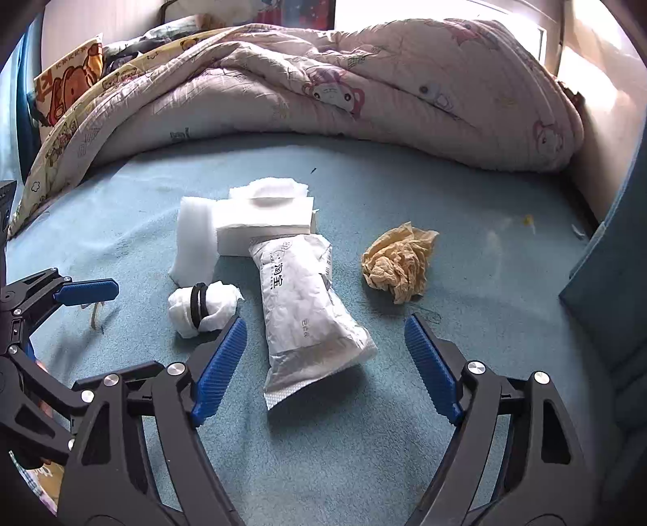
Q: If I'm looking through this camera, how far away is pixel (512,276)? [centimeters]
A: 18.3 centimeters
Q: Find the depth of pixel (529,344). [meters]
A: 0.135 meters
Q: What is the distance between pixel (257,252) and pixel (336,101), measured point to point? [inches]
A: 11.7 inches
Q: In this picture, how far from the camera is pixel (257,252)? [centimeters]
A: 16.1 centimeters
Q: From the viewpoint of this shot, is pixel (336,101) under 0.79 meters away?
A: yep
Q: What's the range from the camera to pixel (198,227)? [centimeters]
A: 15.4 centimeters
